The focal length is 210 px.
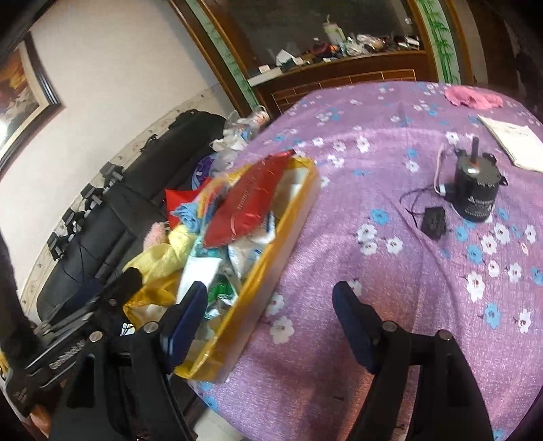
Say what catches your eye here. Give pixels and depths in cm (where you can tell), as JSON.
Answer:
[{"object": "black cylindrical motor", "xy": [475, 190]}, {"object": "purple floral tablecloth", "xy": [390, 258], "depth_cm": 17.8}]

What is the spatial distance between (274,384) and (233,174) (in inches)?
13.30

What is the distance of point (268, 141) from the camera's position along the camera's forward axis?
1.568 feet

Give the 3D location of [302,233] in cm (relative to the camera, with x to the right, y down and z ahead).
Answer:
(3.9, 0.6, 24.8)

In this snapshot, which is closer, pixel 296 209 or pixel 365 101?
pixel 296 209

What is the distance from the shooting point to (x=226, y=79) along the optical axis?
1.356m

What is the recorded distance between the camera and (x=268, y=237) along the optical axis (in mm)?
189

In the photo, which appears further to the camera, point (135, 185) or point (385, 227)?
point (135, 185)

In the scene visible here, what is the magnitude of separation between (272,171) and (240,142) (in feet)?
3.318

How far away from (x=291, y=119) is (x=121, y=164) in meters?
1.171

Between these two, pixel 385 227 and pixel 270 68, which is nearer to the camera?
pixel 385 227

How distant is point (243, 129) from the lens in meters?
1.182

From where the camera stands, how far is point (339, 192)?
26.9 cm

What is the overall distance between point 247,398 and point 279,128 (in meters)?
0.573

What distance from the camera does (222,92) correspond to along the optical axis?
61.55 inches

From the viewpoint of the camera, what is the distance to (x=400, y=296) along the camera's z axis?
0.149 meters

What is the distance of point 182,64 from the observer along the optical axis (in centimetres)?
124.4

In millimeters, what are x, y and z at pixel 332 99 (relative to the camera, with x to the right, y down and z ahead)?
(198, -409, 555)
